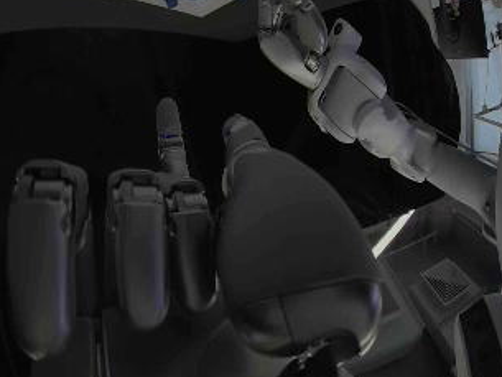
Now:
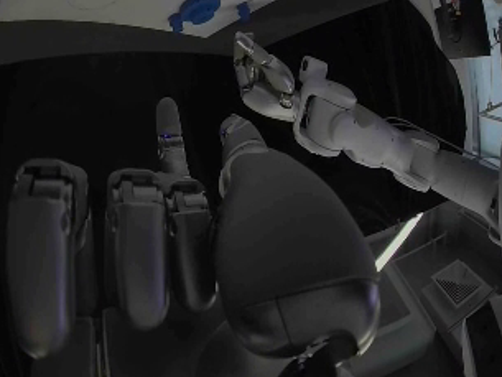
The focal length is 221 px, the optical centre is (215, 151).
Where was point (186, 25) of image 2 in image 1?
[181, 0]
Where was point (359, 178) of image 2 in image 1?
[353, 174]
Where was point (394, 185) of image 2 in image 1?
[388, 180]
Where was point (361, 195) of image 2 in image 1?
[353, 188]
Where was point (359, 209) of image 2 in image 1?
[351, 203]
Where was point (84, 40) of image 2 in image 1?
[74, 11]
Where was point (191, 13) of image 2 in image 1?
out of view
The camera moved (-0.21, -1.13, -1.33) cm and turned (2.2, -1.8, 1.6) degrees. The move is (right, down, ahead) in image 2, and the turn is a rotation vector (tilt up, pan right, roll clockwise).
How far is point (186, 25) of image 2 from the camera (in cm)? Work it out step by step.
In image 1: (181, 0)
Lens distortion: too large to triangulate
Depth ≈ 36.6 cm
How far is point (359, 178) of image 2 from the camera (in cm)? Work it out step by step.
In image 1: (353, 174)
Lens distortion: too large to triangulate
Depth ≈ 107.6 cm
